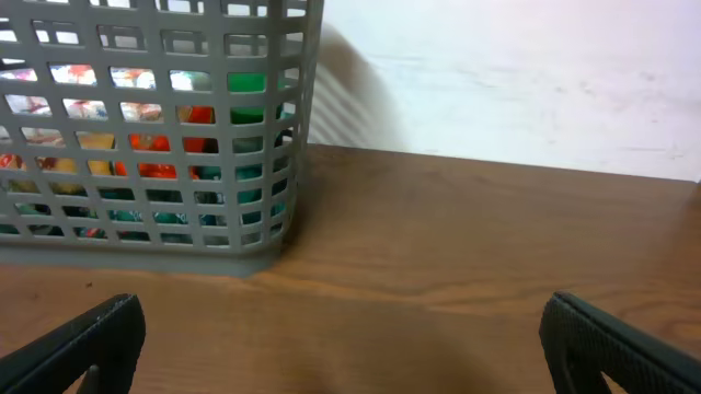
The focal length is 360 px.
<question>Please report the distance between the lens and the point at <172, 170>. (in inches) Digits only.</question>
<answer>10.6</answer>
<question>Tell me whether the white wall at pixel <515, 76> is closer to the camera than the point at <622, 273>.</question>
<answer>no</answer>
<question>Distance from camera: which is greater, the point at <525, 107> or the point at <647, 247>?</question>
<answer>point at <525, 107></answer>
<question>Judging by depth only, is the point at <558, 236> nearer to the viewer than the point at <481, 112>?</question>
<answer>yes</answer>
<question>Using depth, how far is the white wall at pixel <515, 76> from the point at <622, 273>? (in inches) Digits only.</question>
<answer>12.5</answer>
